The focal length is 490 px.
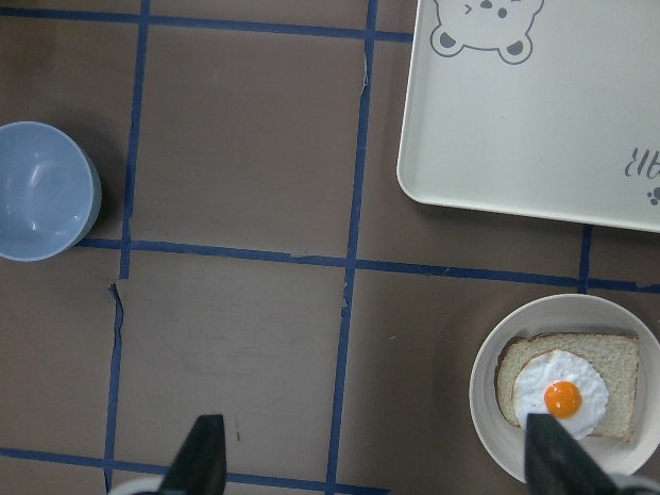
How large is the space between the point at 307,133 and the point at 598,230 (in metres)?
0.318

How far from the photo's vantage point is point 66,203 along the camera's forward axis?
0.521 m

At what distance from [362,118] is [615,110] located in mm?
259

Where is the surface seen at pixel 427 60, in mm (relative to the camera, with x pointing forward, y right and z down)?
(509, 101, -193)

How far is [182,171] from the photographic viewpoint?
1.717 feet

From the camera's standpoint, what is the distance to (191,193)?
52.3 centimetres

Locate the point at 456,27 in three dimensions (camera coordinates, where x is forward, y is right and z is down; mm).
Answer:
(508, 130, -227)

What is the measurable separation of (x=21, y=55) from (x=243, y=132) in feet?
0.835

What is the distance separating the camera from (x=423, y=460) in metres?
0.517

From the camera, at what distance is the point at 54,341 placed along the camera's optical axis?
53.1 cm

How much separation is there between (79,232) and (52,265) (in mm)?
75

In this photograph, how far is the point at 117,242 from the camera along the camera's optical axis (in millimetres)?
527

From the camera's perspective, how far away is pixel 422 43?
509 mm

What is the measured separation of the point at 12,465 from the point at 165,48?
1.575ft

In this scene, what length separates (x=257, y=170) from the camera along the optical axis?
0.520 meters

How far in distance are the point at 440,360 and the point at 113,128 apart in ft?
1.391

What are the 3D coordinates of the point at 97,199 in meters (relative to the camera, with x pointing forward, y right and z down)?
(0.500, -0.235, -0.048)

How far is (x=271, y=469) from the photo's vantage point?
0.523 m
